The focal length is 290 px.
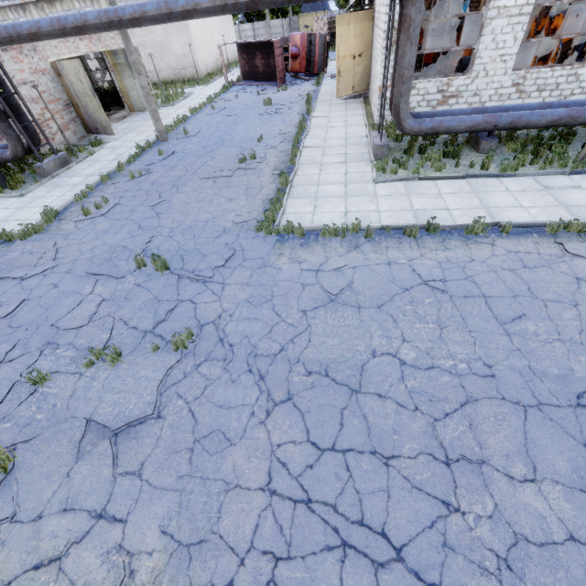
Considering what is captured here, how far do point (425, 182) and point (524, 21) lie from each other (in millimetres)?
8714

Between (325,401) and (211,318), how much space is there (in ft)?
10.2

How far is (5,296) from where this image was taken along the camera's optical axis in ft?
25.7

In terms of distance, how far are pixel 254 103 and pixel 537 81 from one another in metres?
16.9

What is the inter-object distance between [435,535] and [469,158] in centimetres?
1208

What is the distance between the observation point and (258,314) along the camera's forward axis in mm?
6434

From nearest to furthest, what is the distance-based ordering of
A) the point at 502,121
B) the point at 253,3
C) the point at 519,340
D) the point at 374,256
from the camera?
the point at 519,340 < the point at 374,256 < the point at 253,3 < the point at 502,121

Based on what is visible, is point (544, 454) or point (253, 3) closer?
point (544, 454)

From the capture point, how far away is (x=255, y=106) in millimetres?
20922

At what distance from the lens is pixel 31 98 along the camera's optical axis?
1605 centimetres

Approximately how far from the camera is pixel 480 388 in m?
4.77

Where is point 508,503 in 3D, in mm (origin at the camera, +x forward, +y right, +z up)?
(3688, 2714, -2645)

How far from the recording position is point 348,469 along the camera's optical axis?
4129 mm

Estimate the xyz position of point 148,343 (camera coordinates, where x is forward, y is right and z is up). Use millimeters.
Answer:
(6148, -3026, -1066)

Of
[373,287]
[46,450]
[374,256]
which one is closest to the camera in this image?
[46,450]

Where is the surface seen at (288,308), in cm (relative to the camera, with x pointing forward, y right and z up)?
(648, -9, -33)

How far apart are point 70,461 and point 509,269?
9.21 metres

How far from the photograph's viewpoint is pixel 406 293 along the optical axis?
6441 millimetres

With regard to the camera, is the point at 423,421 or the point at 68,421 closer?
the point at 423,421

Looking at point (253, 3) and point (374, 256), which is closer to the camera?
point (374, 256)

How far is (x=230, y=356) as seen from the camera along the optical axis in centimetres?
571

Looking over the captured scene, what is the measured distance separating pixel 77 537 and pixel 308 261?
6.37 metres

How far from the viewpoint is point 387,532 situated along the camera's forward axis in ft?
11.8
